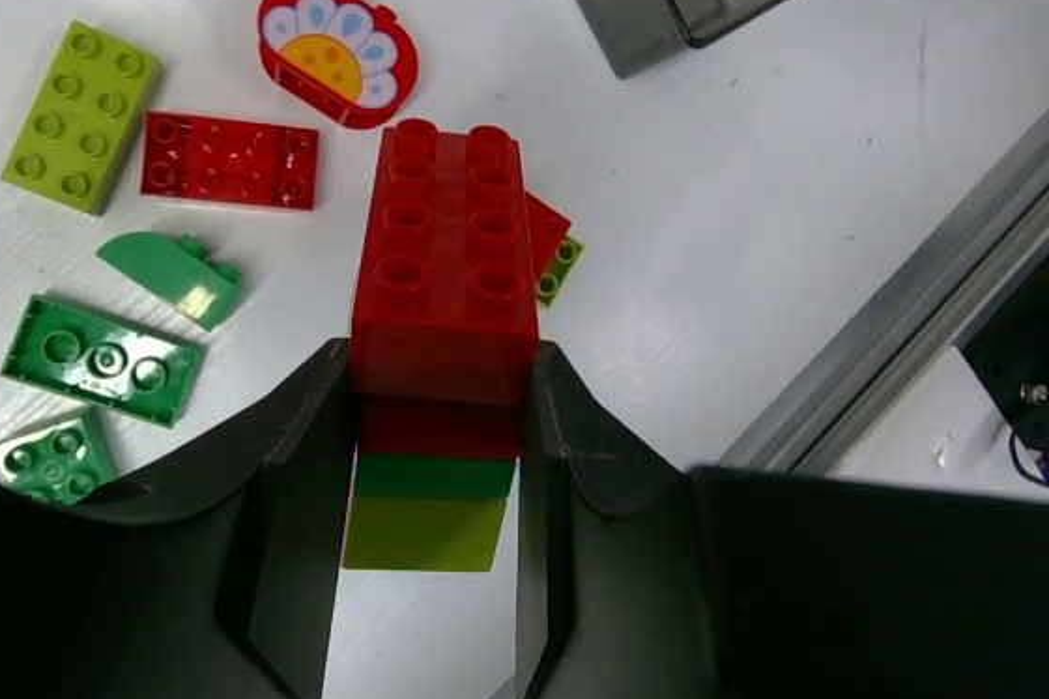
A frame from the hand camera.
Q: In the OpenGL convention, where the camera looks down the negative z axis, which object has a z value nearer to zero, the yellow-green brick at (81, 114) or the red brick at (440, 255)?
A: the red brick
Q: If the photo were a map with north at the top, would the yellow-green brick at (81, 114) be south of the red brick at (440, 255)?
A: no
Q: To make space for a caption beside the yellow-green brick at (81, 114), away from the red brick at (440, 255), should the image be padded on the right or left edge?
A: left
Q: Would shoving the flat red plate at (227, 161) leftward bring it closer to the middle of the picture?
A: no
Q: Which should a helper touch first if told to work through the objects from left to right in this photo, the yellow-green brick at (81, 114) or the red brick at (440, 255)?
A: the yellow-green brick
